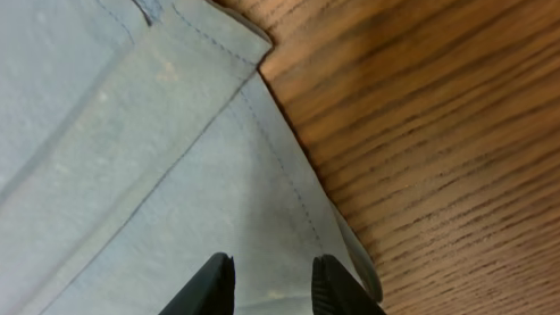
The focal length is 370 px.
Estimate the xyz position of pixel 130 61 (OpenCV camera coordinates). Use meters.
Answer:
(-0.055, -0.035, 0.131)

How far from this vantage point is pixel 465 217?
0.447 feet

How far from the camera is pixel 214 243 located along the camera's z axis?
0.16 metres

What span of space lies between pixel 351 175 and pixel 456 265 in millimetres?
55

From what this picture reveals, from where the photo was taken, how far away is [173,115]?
136mm

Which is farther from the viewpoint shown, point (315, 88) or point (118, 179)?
point (118, 179)

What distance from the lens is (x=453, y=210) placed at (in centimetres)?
13.6

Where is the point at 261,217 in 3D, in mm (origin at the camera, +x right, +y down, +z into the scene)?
(-7, 24, 148)

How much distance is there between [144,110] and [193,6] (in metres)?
0.04

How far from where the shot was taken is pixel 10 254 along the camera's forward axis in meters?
0.17

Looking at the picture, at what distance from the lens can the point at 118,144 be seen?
0.14 m

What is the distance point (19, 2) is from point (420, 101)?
0.15m

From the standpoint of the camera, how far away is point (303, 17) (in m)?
0.12

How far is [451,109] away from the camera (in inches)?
4.81

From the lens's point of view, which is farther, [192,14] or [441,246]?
[441,246]

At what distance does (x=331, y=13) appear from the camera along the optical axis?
0.379 ft

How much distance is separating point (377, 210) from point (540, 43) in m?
0.07

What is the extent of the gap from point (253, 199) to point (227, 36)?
2.44 inches

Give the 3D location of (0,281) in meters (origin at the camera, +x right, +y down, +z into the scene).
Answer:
(-0.140, 0.062, 0.183)

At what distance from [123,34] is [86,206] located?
0.08 metres

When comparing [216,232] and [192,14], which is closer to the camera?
[192,14]
